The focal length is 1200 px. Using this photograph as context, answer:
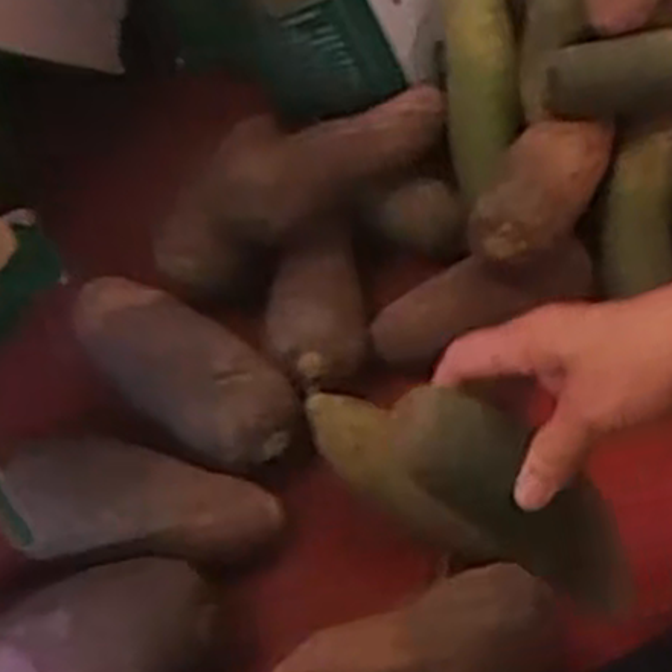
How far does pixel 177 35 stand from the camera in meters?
1.061

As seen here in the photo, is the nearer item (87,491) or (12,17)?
(87,491)

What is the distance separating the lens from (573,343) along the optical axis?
49.3 cm

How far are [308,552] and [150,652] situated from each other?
12.6 cm

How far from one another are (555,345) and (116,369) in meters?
0.416

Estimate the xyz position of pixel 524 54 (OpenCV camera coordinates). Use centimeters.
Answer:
(13.5, -20.0, 85.8)

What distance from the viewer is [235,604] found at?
0.745m

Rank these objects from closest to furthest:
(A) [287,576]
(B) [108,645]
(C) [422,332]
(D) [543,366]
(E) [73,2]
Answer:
(D) [543,366]
(B) [108,645]
(A) [287,576]
(C) [422,332]
(E) [73,2]

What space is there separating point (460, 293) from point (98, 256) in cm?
38.6

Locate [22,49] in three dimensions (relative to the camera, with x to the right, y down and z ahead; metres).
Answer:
(-0.229, -0.210, 0.931)

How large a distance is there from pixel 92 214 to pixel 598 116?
1.491ft

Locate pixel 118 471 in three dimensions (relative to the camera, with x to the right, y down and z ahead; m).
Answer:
(-0.132, 0.083, 0.751)

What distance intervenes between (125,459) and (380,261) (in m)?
0.252

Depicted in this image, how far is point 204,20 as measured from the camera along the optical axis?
1.062 metres

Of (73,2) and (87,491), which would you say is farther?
(73,2)

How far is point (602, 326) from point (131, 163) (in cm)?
63.5

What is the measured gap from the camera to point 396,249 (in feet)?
2.968

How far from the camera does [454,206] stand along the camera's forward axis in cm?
91.8

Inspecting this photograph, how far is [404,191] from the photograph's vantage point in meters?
0.906

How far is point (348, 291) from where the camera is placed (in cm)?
87.2

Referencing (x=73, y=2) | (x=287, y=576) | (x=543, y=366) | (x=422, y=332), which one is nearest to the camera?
(x=543, y=366)

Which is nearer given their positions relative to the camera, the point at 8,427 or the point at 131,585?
the point at 131,585

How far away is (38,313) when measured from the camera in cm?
86.9
